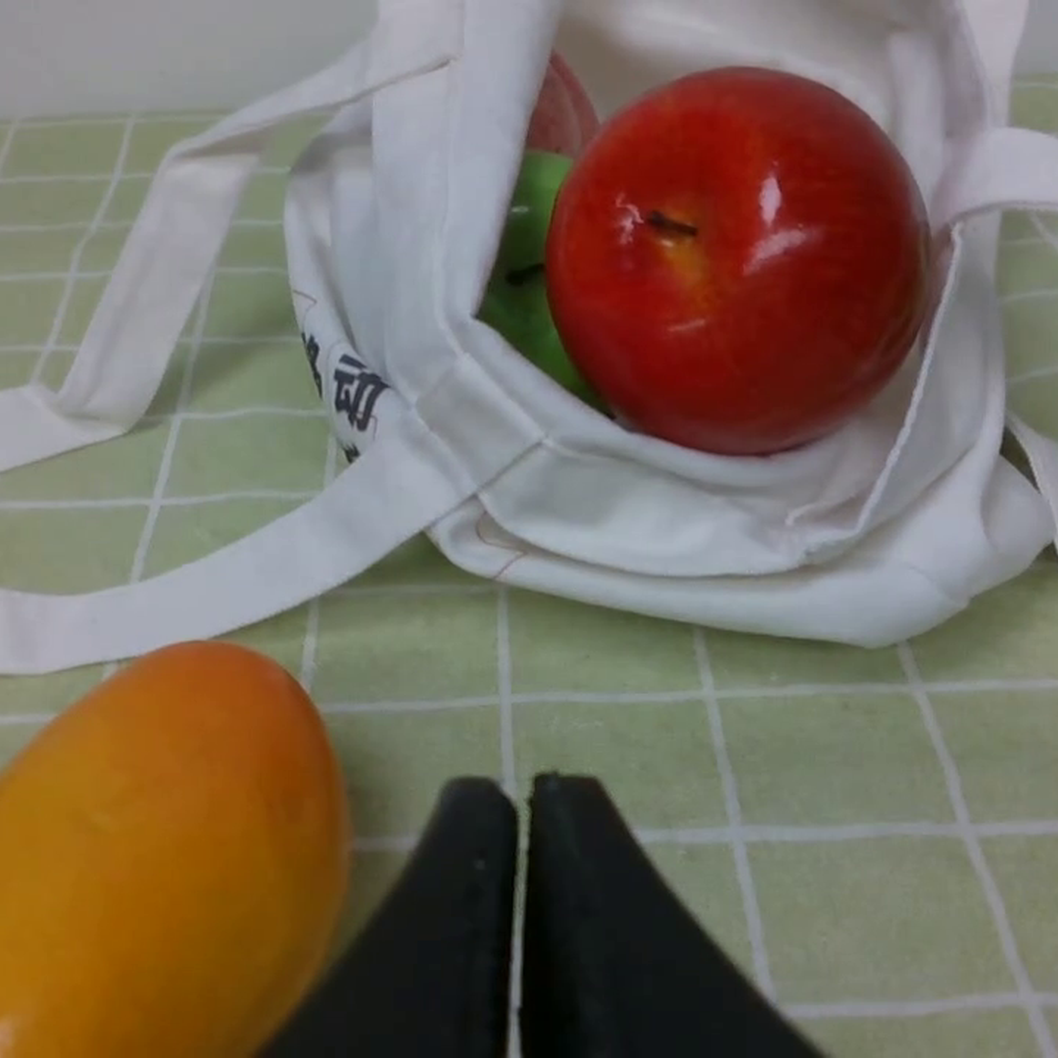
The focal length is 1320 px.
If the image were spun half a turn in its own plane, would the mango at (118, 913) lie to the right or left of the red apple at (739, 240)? Right
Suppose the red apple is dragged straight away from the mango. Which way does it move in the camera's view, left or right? Right
